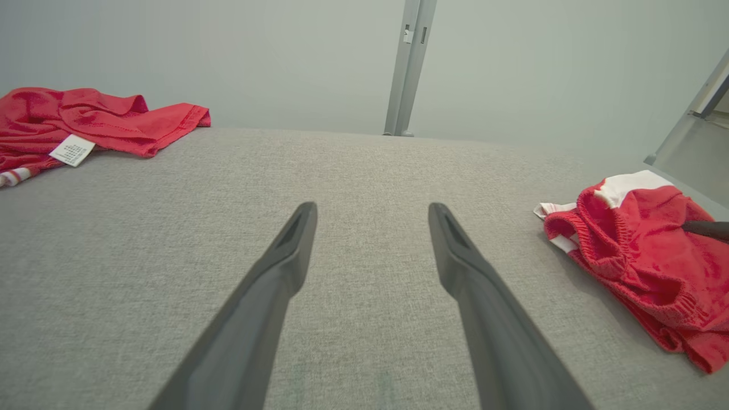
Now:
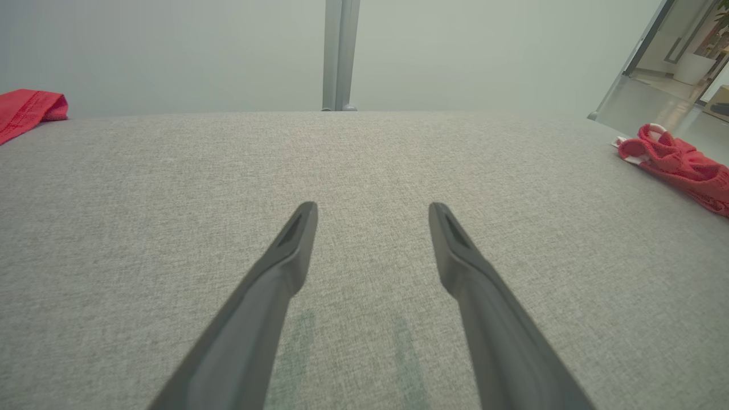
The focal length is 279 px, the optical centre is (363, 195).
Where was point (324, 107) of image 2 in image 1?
[385, 132]
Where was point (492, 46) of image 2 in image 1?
[546, 86]
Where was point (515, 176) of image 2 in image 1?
[549, 200]
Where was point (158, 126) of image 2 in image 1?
[276, 138]
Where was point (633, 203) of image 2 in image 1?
hidden
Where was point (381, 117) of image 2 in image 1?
[439, 143]
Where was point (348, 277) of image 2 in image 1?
[414, 248]
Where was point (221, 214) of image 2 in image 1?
[329, 200]
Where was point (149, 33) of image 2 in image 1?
[257, 64]
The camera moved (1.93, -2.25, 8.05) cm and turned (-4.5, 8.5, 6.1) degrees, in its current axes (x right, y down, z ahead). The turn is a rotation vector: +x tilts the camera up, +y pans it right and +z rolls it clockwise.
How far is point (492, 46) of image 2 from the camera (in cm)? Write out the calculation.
Same point in image 1: (546, 86)
Lens distortion: small
Without the rotation = (546, 86) rotated by (4.5, -8.5, -6.1) degrees = (484, 54)
Shift in x = 484 - 492 = -8 px, too small to triangulate
Estimated depth: about 71.8 cm
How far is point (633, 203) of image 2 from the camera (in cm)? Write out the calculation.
Same point in image 1: hidden, so can't triangulate
Estimated depth: about 26.4 cm
